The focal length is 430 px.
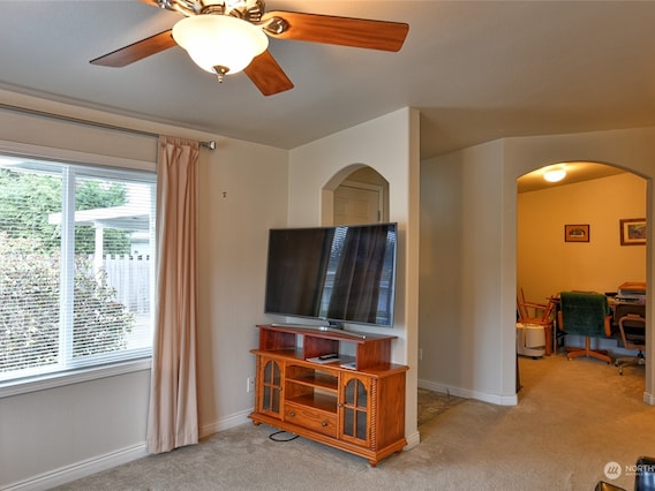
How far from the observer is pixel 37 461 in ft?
8.48

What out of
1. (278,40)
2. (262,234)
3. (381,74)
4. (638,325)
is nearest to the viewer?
(278,40)

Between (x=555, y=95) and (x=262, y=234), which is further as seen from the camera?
(x=262, y=234)

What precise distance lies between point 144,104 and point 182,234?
0.93 meters

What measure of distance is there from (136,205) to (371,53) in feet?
6.53

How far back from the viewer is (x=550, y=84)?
8.76 feet

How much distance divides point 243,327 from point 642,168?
375cm

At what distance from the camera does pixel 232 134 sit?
358cm

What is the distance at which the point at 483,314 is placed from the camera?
13.8ft

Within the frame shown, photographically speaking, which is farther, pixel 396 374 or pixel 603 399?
pixel 603 399

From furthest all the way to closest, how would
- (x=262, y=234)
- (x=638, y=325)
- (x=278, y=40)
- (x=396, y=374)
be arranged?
1. (x=638, y=325)
2. (x=262, y=234)
3. (x=396, y=374)
4. (x=278, y=40)

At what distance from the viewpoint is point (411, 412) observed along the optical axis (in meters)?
3.17

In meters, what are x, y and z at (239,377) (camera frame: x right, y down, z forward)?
(-0.75, 1.12, 3.67)

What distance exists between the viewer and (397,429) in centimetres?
300

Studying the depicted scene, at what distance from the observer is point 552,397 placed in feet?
14.1

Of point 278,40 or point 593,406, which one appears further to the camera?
point 593,406

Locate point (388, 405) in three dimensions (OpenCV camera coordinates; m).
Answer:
(0.41, 1.07, 2.92)

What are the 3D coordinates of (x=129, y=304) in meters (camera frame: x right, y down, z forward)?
(-1.42, 0.43, 3.07)

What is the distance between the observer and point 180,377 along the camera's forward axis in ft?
10.3

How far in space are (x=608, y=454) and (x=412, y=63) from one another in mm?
2930

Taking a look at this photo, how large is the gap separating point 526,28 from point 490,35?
152 millimetres

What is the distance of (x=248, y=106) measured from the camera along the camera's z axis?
2.96 metres

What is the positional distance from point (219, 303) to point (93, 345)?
96 cm
